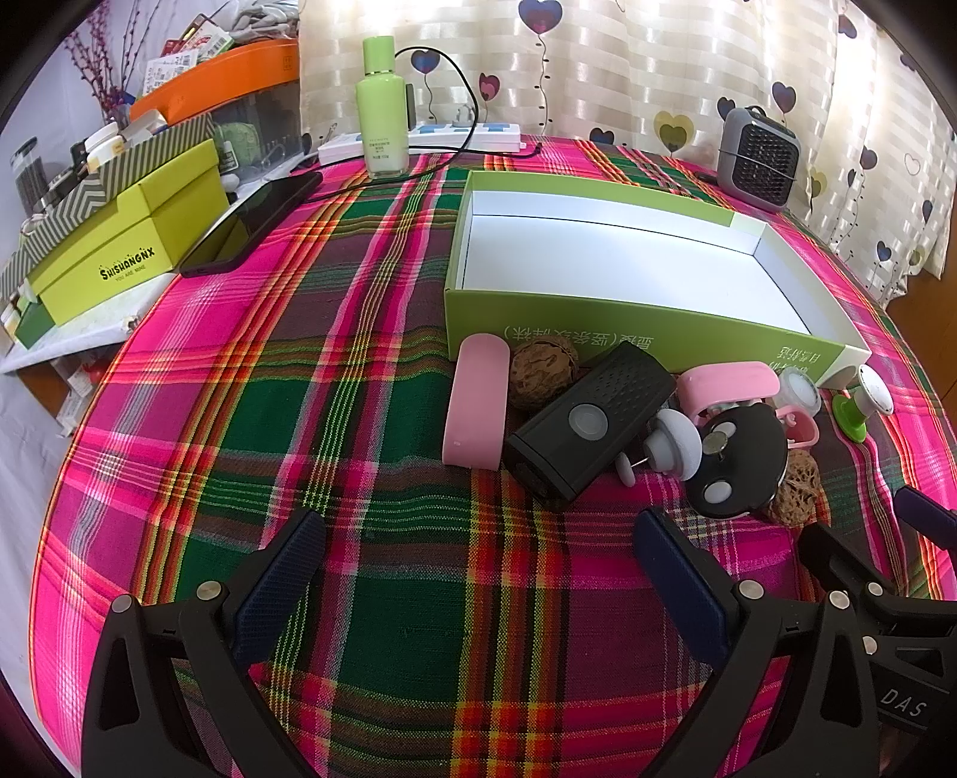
1. Reading the image from its right edge, does the power strip come later than the phone?
A: no B: yes
A
2. If the phone swapped spots with whatever lies at the centre of the frame, would the centre item head left or right?
A: right B: left
B
